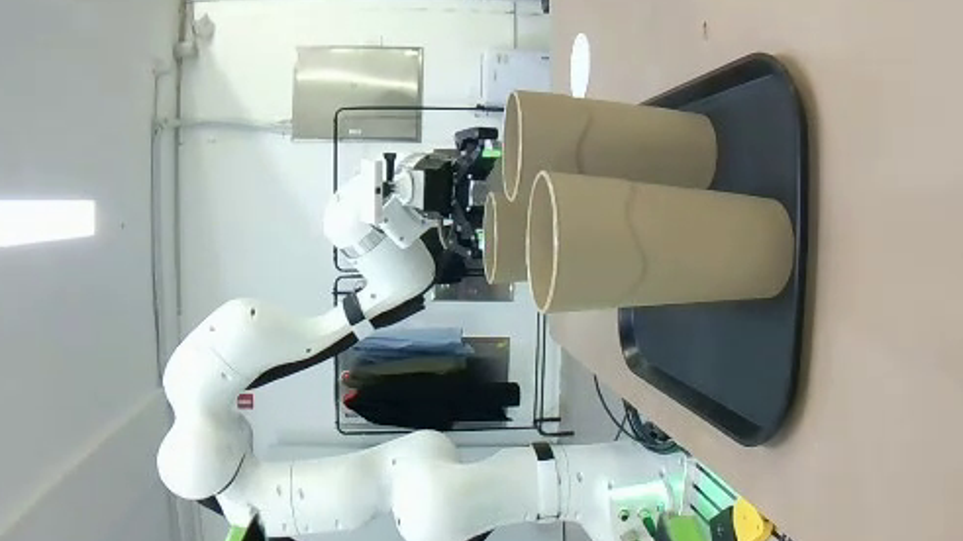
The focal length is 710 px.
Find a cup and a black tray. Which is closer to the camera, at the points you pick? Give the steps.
Cup: pixel (610, 242), depth ≈ 38.8 cm
Black tray: pixel (724, 359), depth ≈ 50.8 cm
Comparison: 38.8 < 50.8
Closer: cup
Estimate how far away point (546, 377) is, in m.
4.221
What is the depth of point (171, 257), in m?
4.045
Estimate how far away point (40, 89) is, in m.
2.495
